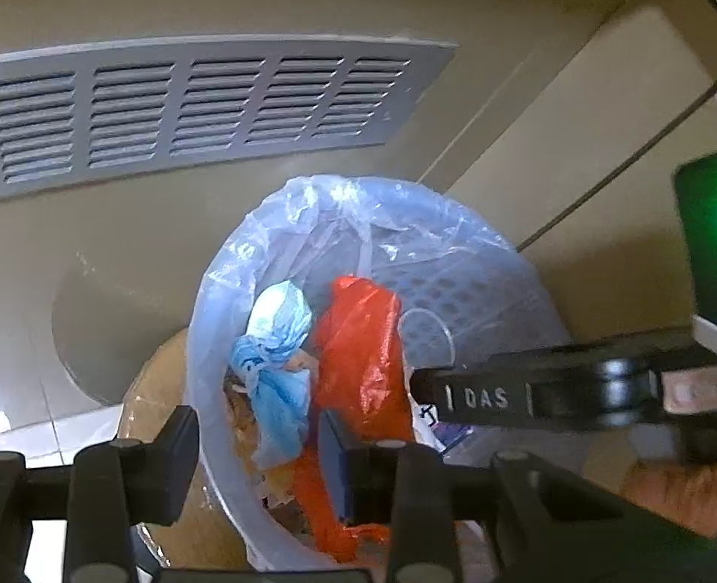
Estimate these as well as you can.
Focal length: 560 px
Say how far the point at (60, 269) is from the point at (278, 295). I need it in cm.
12.7 centimetres
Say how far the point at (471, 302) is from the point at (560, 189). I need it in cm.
9.8 centimetres
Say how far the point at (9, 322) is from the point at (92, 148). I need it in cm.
18.3 centimetres
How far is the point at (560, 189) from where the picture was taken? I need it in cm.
34.1 centimetres
